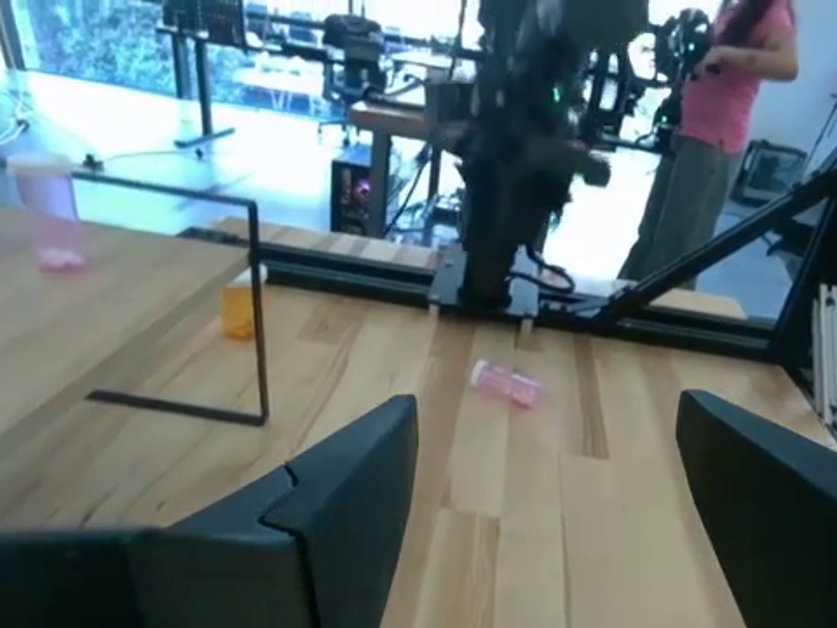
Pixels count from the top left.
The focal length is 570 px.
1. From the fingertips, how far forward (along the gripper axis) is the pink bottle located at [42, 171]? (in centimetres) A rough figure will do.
20 cm.
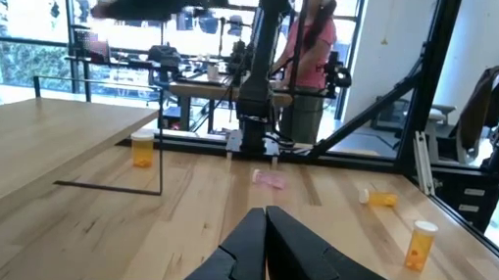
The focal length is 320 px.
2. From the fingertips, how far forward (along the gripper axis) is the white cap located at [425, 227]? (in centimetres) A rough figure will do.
24 cm.
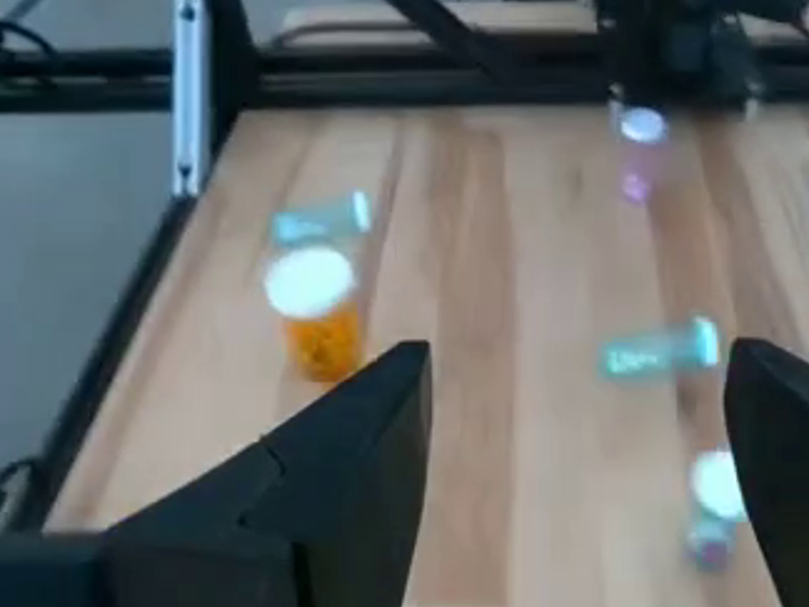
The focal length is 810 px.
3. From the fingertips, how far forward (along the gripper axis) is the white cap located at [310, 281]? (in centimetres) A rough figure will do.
30 cm.
